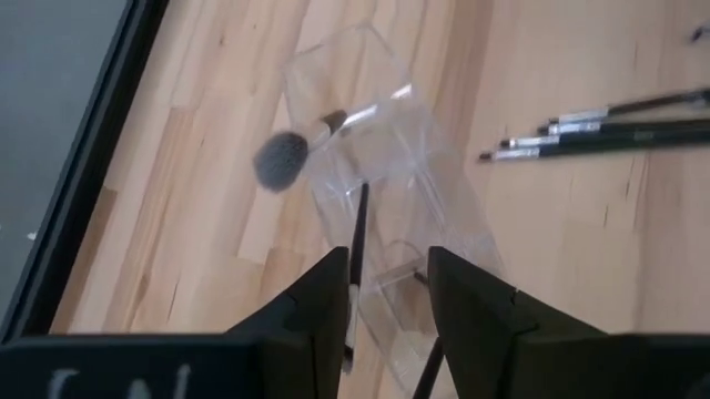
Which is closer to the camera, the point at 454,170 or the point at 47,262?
the point at 454,170

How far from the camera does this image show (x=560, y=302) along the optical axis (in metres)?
0.22

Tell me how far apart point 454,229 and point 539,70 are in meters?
0.13

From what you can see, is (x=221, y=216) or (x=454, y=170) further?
(x=221, y=216)

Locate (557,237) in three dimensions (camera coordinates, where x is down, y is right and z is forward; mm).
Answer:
(22, 125, 225)

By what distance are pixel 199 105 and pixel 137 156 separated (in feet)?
0.21

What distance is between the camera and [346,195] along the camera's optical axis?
0.832ft

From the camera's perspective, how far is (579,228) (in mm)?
223

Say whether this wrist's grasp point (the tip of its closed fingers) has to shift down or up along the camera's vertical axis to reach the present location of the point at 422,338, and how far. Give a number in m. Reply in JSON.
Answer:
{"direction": "down", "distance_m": 0.066}

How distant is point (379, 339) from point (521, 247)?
10.8 cm

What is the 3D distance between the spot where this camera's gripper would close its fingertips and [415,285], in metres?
0.13

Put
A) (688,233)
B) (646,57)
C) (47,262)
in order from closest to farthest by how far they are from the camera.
(688,233) < (646,57) < (47,262)

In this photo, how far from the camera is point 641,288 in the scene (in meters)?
0.21

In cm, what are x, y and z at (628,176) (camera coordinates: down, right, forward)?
(-1.7, 17.1, 22.5)

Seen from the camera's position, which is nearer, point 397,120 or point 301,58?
point 397,120

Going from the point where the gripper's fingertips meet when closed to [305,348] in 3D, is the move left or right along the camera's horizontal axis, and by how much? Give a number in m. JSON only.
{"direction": "left", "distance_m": 0.018}

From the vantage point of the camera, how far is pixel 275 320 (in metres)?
0.06

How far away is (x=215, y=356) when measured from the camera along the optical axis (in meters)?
0.03

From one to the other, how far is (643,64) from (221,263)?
1.053 ft

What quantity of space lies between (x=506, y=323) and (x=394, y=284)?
177 millimetres

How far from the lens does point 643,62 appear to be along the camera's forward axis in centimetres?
23.8

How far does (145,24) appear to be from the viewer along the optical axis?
30.4 cm

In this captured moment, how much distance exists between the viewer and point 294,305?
69mm

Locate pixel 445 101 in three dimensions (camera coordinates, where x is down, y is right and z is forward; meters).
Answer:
(-0.072, 0.062, 0.256)

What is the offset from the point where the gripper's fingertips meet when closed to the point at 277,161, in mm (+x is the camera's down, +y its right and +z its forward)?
(-34, -39, 22)

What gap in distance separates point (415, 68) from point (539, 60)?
8.6 centimetres

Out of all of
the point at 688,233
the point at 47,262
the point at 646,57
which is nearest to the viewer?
the point at 688,233
